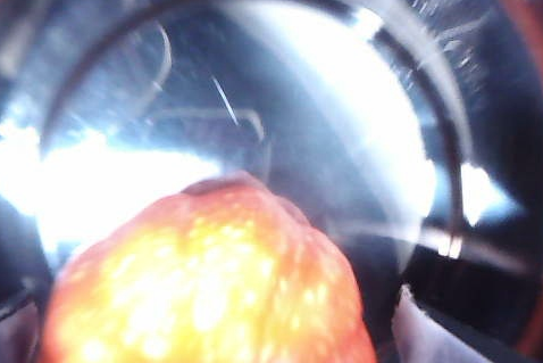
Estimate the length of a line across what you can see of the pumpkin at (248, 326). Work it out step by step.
Actual size: about 6.9 cm
Edges: (44, 326), (365, 326)
Size in the image = 365 - 44 = 321 px
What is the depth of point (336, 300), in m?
0.106
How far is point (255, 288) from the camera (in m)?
0.099
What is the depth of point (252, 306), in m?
0.098
